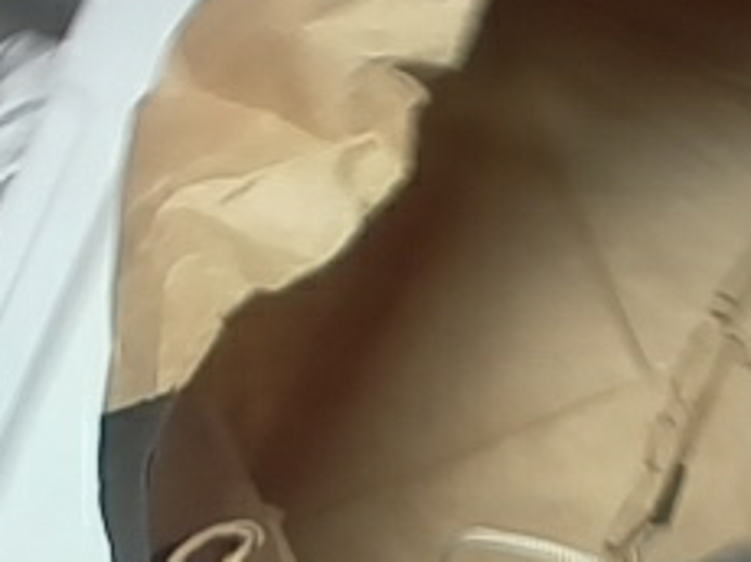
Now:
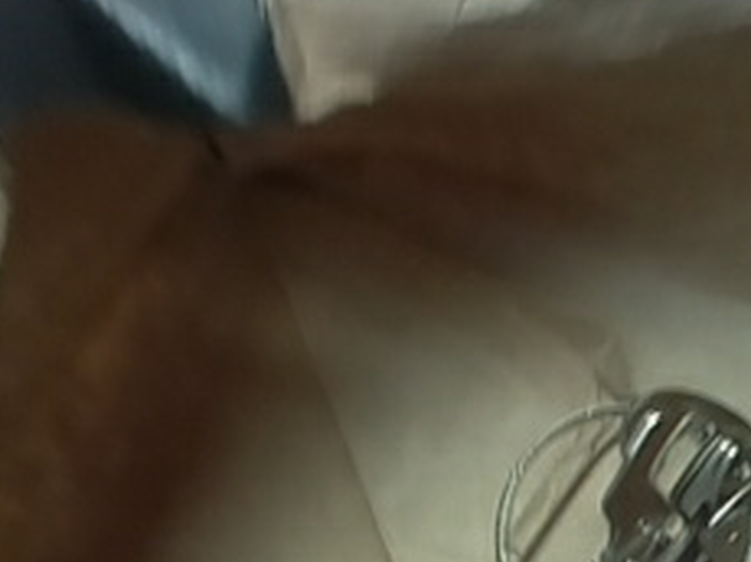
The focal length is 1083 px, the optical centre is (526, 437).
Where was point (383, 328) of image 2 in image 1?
[607, 111]
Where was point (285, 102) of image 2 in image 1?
out of view
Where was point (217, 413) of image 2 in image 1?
[456, 181]
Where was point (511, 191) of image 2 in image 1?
out of view
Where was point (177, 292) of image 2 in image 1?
hidden
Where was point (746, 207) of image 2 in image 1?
out of view
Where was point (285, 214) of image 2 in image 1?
[518, 10]
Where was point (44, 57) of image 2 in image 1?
out of view
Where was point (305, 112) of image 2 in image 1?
out of view
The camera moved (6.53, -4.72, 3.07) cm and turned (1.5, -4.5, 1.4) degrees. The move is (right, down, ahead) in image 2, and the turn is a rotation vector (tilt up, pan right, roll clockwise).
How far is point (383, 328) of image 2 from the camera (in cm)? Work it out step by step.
In image 1: (607, 111)
Lens distortion: small
Corrected for the turn = (607, 111) rotated by (-1.5, 4.5, -1.4) degrees = (685, 136)
Parallax in x = 685 - 383 = 302 px
Pixels from centre = 685 - 526 = 159 px
Depth = (focal length × move right - pixels from centre × move ahead) / parallax = (1083 × 6.53 - 159 × 3.07) / 302 = (7071.99 - 488.13) / 302 = 6583.86 / 302 = 21.8 cm
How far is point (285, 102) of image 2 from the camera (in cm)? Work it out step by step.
In image 1: out of view, so can't triangulate
Depth by eye ≈ 12.2 cm
